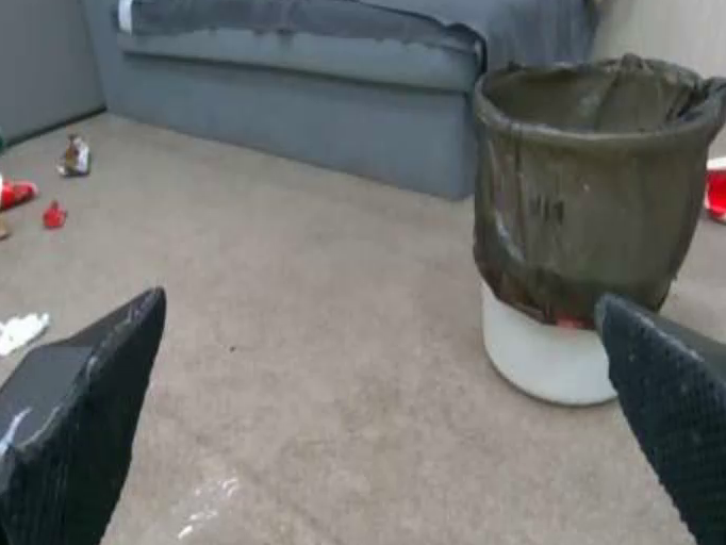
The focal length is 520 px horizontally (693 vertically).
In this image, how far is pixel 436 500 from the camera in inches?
21.28

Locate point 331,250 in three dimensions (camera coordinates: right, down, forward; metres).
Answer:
(-0.058, -0.028, 0.973)

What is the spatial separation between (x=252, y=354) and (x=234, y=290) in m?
0.167

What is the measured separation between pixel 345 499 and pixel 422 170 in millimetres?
686

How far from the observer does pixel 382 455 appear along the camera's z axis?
0.592 m

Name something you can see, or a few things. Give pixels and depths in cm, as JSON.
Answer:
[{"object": "can", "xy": [593, 223], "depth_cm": 54.4}]

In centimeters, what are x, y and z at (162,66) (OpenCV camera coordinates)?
(-59.9, -46.1, 155.2)

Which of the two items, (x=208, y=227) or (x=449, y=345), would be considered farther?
(x=208, y=227)

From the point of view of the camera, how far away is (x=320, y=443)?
2.003ft

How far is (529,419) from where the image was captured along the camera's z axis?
62.5cm

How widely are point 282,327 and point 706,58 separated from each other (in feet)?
4.331

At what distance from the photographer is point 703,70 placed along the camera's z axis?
1483 millimetres

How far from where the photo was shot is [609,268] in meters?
0.554

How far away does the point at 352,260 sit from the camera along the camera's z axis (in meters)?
0.941

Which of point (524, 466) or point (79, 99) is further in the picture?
point (79, 99)

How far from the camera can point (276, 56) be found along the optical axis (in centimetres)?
124.2

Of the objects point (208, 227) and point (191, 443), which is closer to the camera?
point (191, 443)

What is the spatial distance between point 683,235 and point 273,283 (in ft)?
1.915
